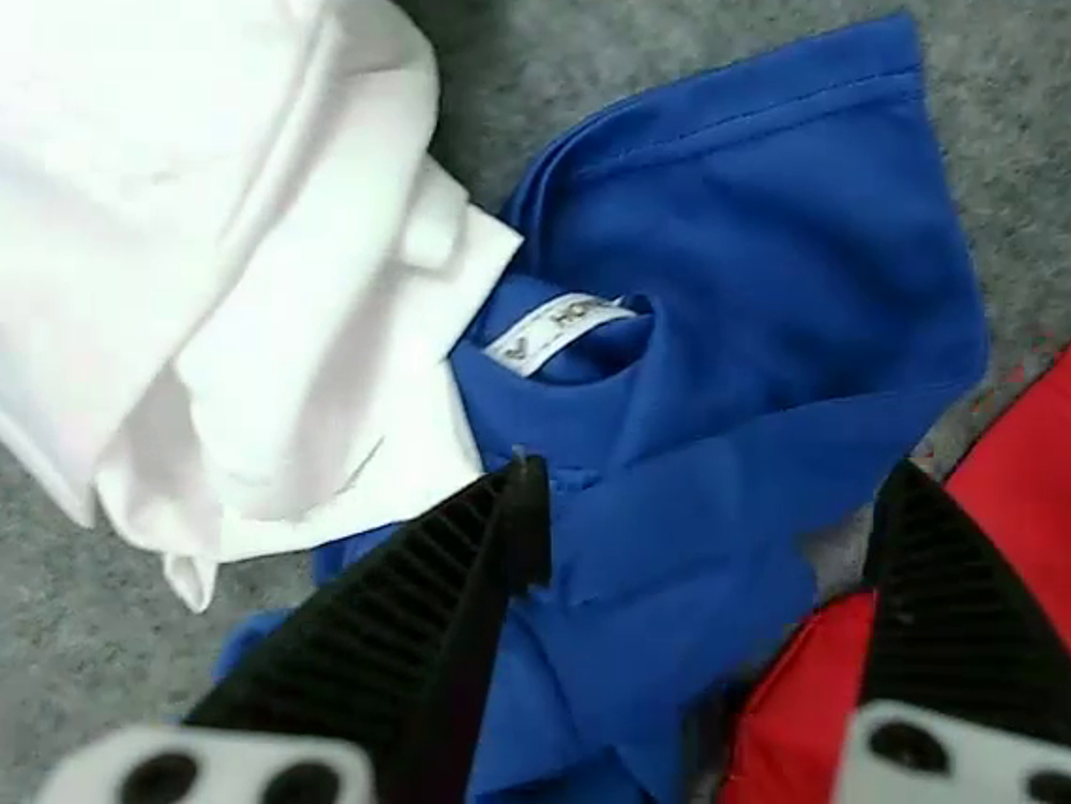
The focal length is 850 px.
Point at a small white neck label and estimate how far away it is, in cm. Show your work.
Pixel: (561, 330)
Endpoints: (544, 306), (566, 345)
Size in pixels = √((566 − 544)² + (345 − 306)²) = 45 px
Physical size ≈ 1.0 cm
Depth = focal length × physical size ÷ size in pixels = 850 × 1.0 ÷ 45 = 18.9 cm
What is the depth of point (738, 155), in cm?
19.6
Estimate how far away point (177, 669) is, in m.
0.232
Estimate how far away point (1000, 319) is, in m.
0.212
